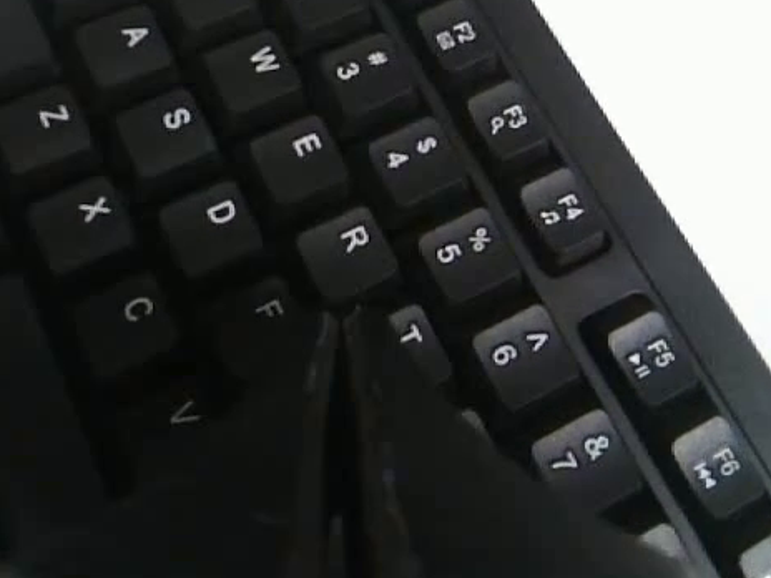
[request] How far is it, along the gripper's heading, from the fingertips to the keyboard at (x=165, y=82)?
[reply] 4.4cm.
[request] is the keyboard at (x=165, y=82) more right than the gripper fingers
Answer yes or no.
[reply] No.
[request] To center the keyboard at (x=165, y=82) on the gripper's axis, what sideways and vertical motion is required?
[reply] Left 3.0cm, up 3.9cm.
